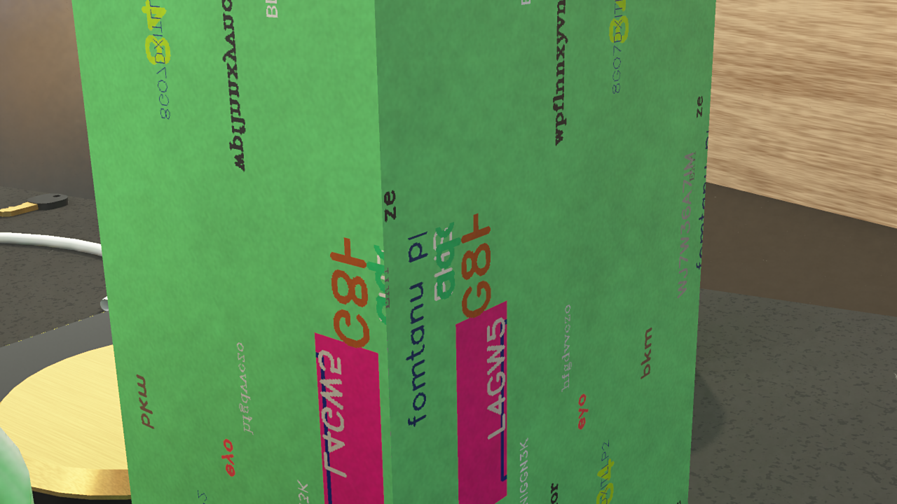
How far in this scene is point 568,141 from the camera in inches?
6.78

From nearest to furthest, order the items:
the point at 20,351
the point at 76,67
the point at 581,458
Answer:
the point at 581,458 < the point at 20,351 < the point at 76,67

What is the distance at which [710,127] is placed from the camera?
317.7 centimetres

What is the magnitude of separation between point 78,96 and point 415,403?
3.003 meters

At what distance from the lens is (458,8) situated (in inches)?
5.73

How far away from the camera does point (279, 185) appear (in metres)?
0.153

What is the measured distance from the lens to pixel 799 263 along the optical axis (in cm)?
250.5

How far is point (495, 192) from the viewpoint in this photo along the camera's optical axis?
6.28 inches

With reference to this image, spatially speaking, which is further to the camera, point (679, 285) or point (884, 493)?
point (884, 493)

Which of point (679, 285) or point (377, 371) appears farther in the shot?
point (679, 285)

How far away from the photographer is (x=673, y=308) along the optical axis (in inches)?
8.34

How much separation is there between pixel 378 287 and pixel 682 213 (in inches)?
3.27

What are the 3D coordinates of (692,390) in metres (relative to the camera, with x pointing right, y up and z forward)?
(0.050, -0.029, 0.226)

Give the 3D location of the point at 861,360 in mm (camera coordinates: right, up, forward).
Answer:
(140, -37, 371)

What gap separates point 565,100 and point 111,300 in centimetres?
8.5

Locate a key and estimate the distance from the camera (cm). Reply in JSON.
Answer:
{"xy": [37, 204], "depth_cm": 57.1}

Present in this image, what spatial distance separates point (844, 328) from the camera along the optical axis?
1.307 feet

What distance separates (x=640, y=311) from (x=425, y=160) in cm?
7.2
